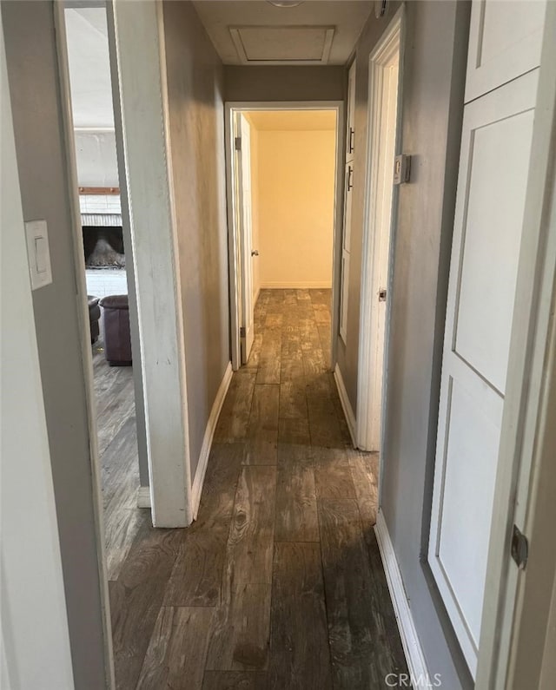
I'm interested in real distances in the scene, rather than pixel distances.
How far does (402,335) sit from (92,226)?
20.2 ft

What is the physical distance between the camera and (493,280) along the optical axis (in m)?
1.13

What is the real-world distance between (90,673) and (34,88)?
126 cm

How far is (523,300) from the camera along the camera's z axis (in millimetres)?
712

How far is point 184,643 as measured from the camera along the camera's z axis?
1773 millimetres

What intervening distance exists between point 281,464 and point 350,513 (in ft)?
1.90

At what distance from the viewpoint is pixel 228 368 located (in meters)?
4.32

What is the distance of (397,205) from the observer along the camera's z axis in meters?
2.01

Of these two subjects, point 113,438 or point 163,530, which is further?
point 113,438

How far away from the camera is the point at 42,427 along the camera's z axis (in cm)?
95

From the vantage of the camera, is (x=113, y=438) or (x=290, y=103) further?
(x=290, y=103)

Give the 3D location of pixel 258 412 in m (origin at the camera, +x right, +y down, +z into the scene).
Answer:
(-0.13, 0.47, 3.67)

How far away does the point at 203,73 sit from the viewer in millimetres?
2990

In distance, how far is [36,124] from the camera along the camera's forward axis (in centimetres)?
97

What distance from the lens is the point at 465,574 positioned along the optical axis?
128cm

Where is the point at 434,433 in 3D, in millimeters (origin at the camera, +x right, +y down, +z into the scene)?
(445, 252, 1517)

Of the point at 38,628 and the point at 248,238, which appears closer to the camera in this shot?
the point at 38,628

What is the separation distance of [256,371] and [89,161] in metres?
4.21

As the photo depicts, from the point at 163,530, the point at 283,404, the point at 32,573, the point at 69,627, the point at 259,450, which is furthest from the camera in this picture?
the point at 283,404

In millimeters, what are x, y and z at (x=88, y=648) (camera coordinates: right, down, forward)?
(-438, 702, 1233)

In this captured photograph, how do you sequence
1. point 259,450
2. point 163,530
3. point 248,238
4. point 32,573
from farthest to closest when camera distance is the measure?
1. point 248,238
2. point 259,450
3. point 163,530
4. point 32,573

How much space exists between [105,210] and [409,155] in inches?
237

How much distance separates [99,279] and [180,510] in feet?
17.0
